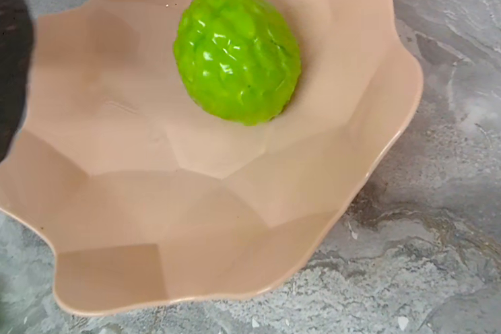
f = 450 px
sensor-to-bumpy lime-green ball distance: 24.2 cm
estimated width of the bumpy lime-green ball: 7.3 cm
